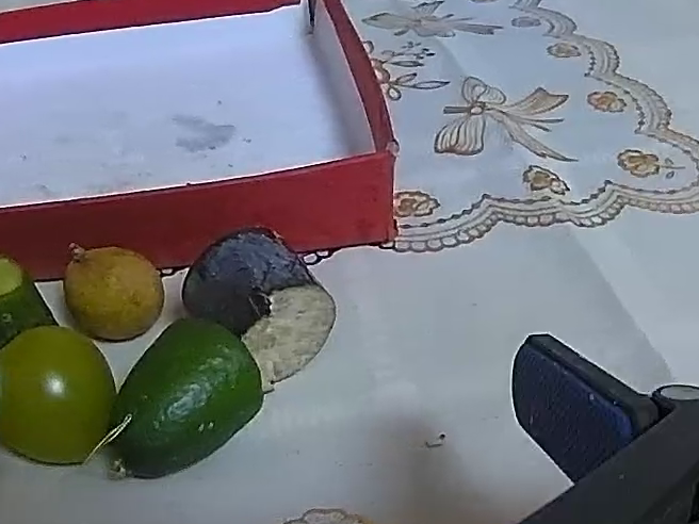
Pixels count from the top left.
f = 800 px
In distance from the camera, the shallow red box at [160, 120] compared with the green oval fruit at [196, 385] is farther.
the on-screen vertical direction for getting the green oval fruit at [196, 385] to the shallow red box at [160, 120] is up
